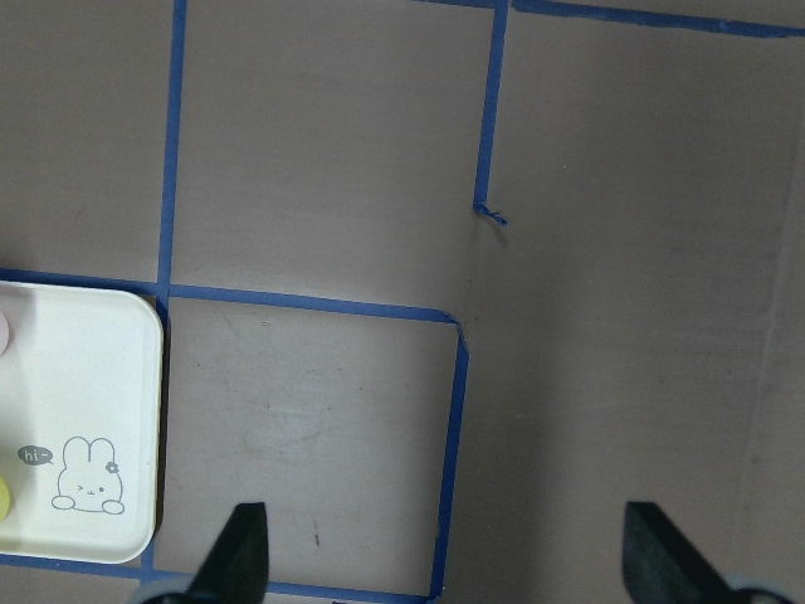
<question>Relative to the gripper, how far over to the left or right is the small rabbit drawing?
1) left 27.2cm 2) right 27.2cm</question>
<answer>1)</answer>
